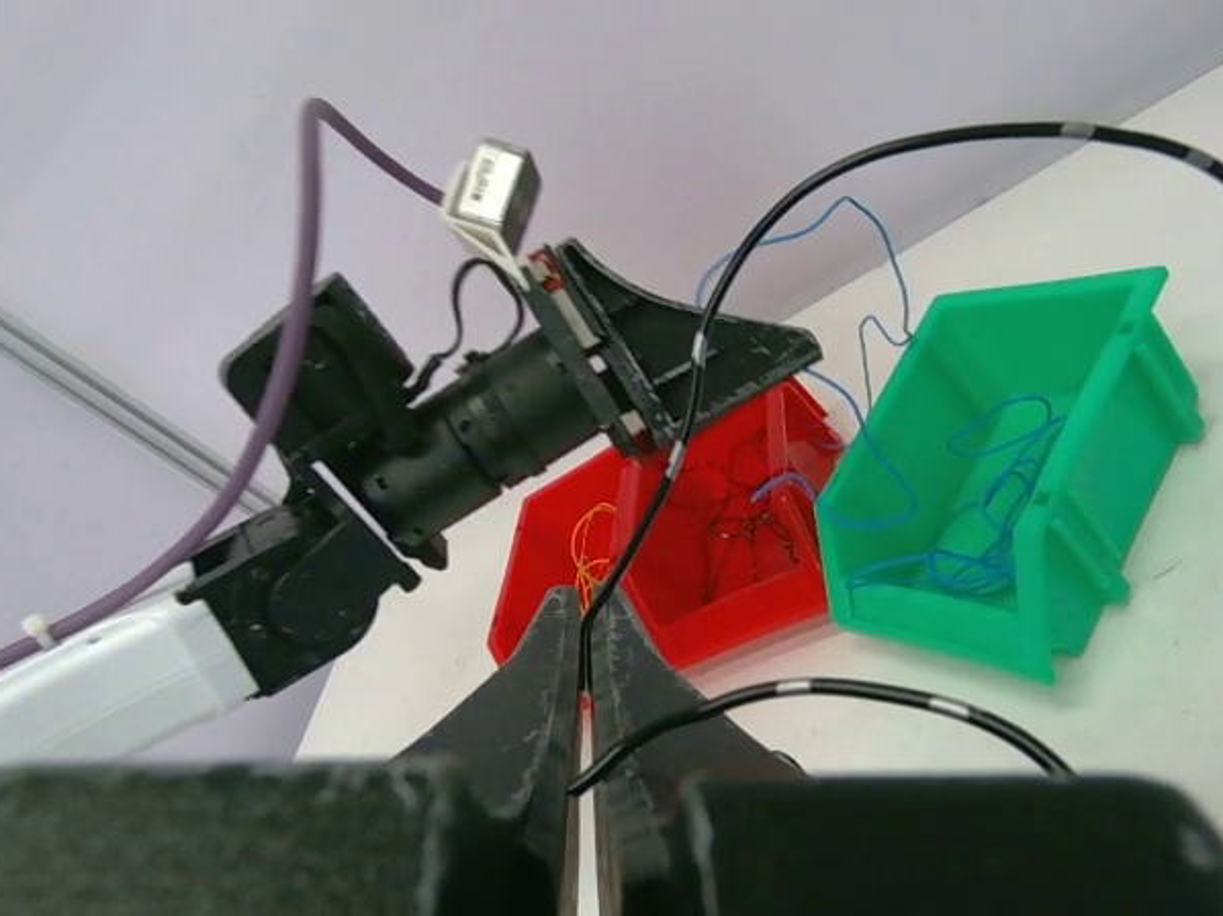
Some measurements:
Using the green plastic bin at (1048, 352) as the anchor, which vertical direction in the image is the red two-part bin at (692, 577)? Answer up or down. -> Down.
Would you say the green plastic bin at (1048, 352) is narrower than 5.3cm? -> No.
Someone wants to drag the green plastic bin at (1048, 352) to the red two-part bin at (692, 577). Do they drag it right or left in the picture? -> Left.
